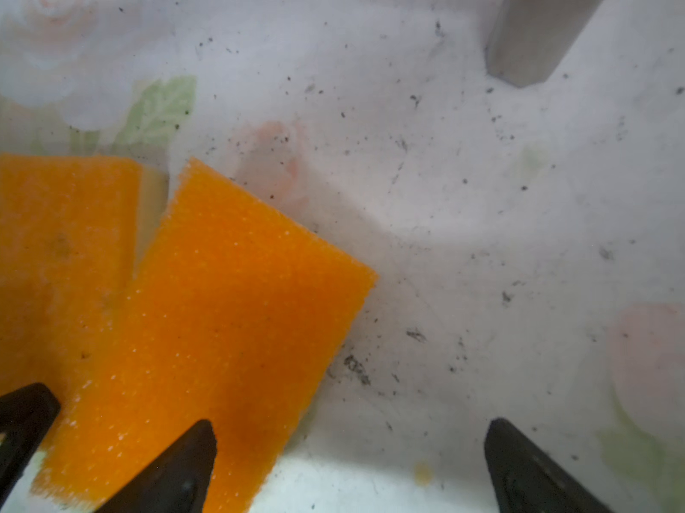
### State whether the orange sponge near (246,296) appears left or right of the gripper. Reply in plain English.
From the hand's current position, the orange sponge near (246,296) is to the left.

### how far do I still have to push forward to be even with the orange sponge near (246,296)
Report lengths in m. Reply in plain English.
To be level with the orange sponge near (246,296), the gripper must still advance 0.024 m.

